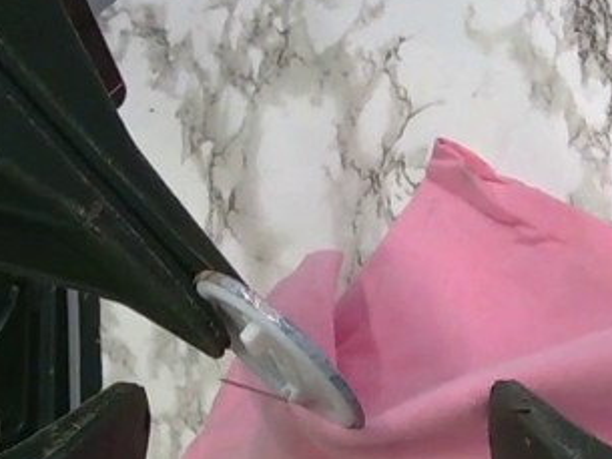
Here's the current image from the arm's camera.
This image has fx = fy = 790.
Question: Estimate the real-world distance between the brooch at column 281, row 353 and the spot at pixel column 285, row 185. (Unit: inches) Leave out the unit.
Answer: 10.7

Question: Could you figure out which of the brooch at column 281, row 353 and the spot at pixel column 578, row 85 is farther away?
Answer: spot at pixel column 578, row 85

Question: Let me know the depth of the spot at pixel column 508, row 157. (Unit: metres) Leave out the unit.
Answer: 0.334

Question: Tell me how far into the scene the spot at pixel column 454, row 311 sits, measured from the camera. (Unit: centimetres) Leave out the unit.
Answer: 30.4

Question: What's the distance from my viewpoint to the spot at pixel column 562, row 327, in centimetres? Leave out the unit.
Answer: 27.6

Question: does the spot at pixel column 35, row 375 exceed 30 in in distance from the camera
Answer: no

